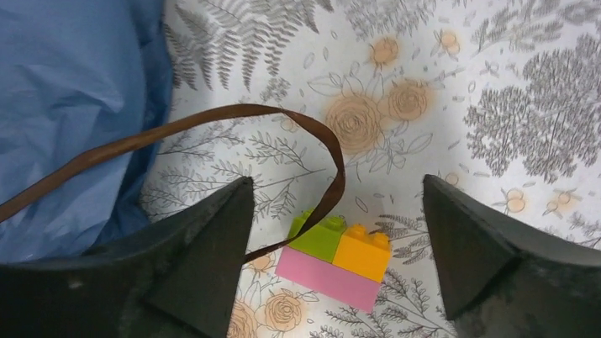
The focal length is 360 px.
If this photo were mirrored left-to-right, would the block located at (324, 278) then appear to the left of the brown ribbon located at (107, 152)?
(a) no
(b) yes
Answer:
b
Panning which way, right or left, would carry the brown ribbon located at (107, 152) out of view before it ever reaches the centre?
(a) left
(b) right
Answer:
b
